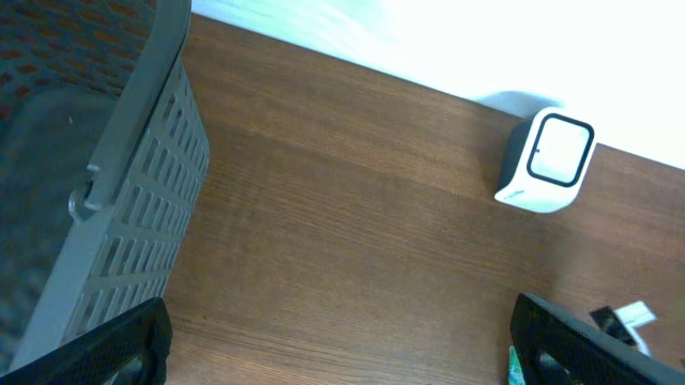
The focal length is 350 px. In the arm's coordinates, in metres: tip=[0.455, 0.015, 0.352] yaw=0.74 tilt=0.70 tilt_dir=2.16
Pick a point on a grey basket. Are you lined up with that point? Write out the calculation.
Grey basket: pixel (105, 145)
Where the gripper would land if lowered vertically: (306, 284)
Offset right in the image ≈ -0.111 m
Offset up in the image ≈ 0.073 m
Image right, in the arm's axes = (cos(yaw), sin(yaw)) = (cos(0.74), sin(0.74)) = (0.738, 0.674)
Image up, in the arm's axes = (-sin(yaw), cos(yaw)) = (-0.674, 0.738)
Move = offset right * image right + offset up * image up = -0.111 * (0.738, 0.674) + 0.073 * (-0.674, 0.738) = (-0.131, -0.021) m
Target = tip + move = (0.455, 0.015) + (-0.131, -0.021) = (0.324, -0.006) m
Distance to move = sqrt((-0.131)^2 + (-0.021)^2) = 0.133 m
Lined up (within 0.02 m)? 0.133 >= 0.02, so no
